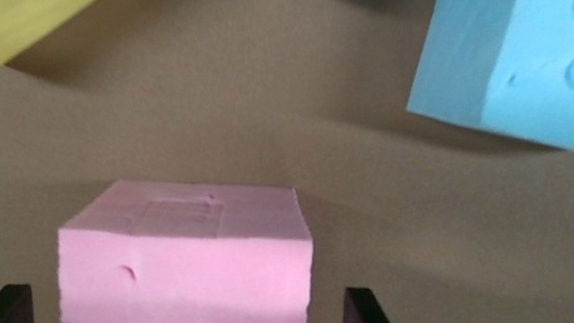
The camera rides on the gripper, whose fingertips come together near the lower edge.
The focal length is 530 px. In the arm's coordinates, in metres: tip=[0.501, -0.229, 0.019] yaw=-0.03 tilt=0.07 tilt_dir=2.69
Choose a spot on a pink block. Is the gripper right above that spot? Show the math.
Pink block: at (186, 308)
Spot straight below the gripper: (188, 317)
Error right in the picture ~ 0.004 m
Error up in the picture ~ 0.017 m
Picture right, in the arm's axes = (cos(yaw), sin(yaw)) = (cos(-0.03), sin(-0.03)) = (1.000, -0.030)
Picture up, in the arm's axes = (-sin(yaw), cos(yaw)) = (0.030, 1.000)
Move = error right * picture right + error up * picture up = 0.004 * (1.000, -0.030) + 0.017 * (0.030, 1.000) = (0.005, 0.017) m
Target = tip + move = (0.501, -0.229) + (0.005, 0.017) = (0.506, -0.212) m
Distance to move = sqrt(0.005**2 + 0.017**2) = 0.018 m
Lined up (within 0.02 m)? 0.018 < 0.02, so yes
